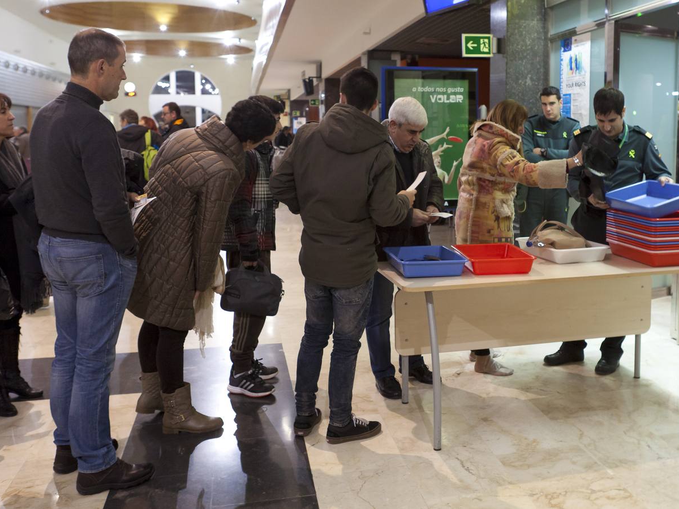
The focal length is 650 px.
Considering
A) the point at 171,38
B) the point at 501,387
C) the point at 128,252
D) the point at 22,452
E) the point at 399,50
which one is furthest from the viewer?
the point at 171,38

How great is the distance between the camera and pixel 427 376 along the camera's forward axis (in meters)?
3.68

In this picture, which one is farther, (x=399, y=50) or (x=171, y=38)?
(x=171, y=38)

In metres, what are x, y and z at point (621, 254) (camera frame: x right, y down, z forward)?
(1.38, 0.00, 3.22)

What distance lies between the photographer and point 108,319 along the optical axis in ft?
7.98

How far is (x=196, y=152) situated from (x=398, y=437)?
5.23 ft

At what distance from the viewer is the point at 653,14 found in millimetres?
4810

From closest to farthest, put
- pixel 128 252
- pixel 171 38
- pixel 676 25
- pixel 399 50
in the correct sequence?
pixel 128 252 < pixel 676 25 < pixel 399 50 < pixel 171 38

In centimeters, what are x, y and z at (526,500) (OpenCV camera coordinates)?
(72, 95, 251)

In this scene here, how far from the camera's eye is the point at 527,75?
5794 millimetres

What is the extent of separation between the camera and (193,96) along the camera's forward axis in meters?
27.6

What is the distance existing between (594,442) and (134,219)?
2257 mm

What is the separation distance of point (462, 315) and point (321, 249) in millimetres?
958

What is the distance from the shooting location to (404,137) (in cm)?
317

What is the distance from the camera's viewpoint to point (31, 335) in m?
4.70

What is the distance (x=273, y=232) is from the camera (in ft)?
12.2

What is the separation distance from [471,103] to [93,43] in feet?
18.7

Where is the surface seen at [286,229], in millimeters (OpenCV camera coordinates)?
(-840, -394, 10138)

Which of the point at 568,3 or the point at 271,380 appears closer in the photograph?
the point at 271,380

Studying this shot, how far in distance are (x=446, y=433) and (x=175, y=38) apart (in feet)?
61.5

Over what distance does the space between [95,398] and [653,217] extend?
2536mm

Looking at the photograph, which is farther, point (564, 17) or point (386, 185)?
point (564, 17)

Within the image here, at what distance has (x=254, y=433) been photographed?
10.2 feet
